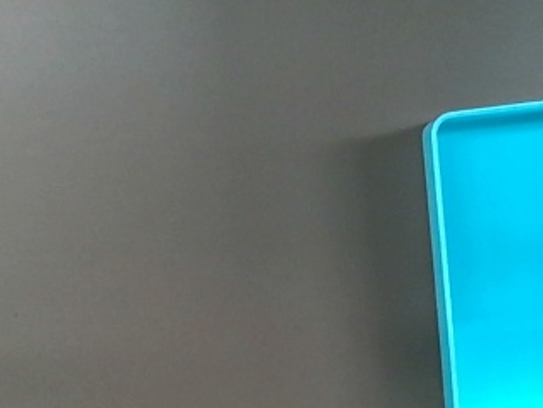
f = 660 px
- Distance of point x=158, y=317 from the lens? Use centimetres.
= 58.6
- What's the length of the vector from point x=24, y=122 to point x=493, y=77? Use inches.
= 15.6
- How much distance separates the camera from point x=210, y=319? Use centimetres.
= 58.3
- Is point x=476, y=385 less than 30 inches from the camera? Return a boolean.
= true
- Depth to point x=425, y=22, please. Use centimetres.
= 53.5
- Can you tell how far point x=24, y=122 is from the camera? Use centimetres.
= 57.1
